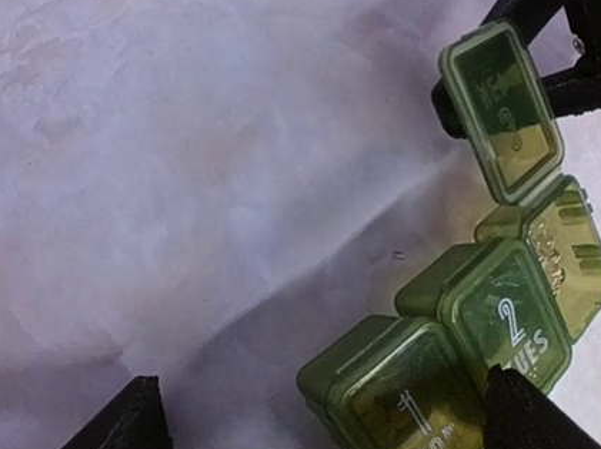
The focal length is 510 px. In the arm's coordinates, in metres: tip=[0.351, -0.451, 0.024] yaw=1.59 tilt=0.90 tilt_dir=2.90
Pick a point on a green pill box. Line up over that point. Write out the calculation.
Green pill box: pixel (391, 392)
Spot straight below the gripper: (324, 400)
Offset right in the picture ≈ 0.010 m
Offset up in the picture ≈ 0.002 m
Picture right, in the arm's axes = (cos(yaw), sin(yaw)) = (cos(1.59), sin(1.59)) = (-0.019, 1.000)
Picture up, in the arm's axes = (-sin(yaw), cos(yaw)) = (-1.000, -0.019)
Move = offset right × picture right + offset up × picture up = 0.010 × (-0.019, 1.000) + 0.002 × (-1.000, -0.019) = (-0.002, 0.010) m
New position = tip + move = (0.351, -0.451) + (-0.002, 0.010) = (0.349, -0.441) m
Distance to move = √((-0.002)² + 0.010²) = 0.010 m
Lined up to begin with (within 0.02 m)? 0.010 < 0.02, so yes
